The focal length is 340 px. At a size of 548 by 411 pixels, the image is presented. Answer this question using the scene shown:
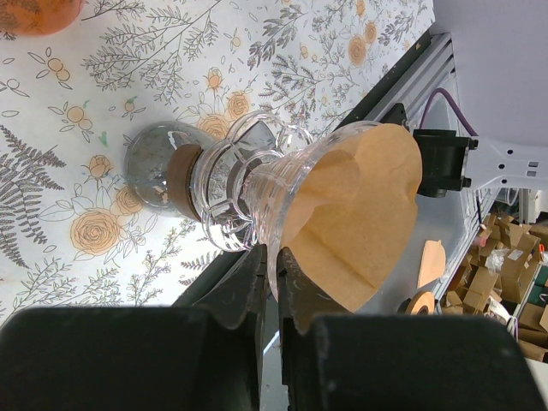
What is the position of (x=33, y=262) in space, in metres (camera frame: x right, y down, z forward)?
(-0.192, 0.043, 0.263)

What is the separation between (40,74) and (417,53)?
0.571 m

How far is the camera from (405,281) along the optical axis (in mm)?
706

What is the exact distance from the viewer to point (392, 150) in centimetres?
16.1

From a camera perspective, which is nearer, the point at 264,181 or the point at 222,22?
the point at 264,181

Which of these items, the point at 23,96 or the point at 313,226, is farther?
the point at 23,96

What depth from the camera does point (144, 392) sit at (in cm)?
3.3

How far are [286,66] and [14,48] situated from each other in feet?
0.849

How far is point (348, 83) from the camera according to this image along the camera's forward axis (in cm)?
47.1

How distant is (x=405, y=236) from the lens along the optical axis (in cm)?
18.3

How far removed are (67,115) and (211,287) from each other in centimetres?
23.9

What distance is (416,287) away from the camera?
74.9 cm

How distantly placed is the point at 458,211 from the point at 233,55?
721 mm

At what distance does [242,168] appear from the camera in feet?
0.651

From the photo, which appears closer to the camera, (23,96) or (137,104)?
(23,96)

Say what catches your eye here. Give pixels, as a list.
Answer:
- dripper (258, 183)

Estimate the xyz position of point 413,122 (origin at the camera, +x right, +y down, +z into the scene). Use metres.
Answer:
(0.254, -0.158, 0.607)

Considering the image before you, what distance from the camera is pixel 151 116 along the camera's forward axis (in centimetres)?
30.1
